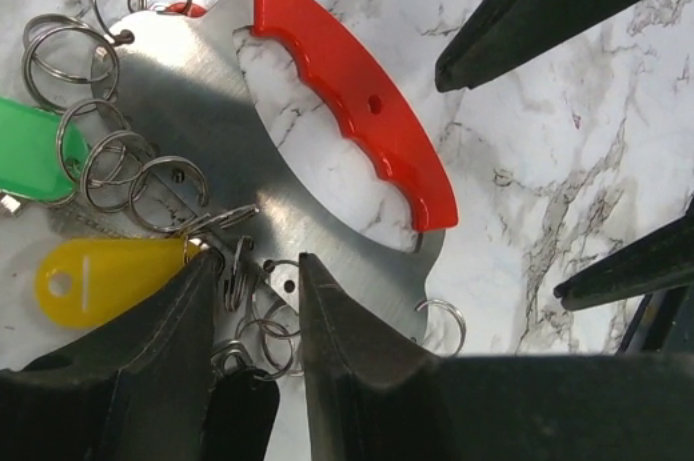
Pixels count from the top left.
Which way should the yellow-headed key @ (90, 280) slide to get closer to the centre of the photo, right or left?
right

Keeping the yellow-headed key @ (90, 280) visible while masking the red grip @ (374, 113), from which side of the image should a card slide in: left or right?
right

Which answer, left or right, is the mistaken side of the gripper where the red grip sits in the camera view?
left

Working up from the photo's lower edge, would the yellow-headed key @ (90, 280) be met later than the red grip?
no

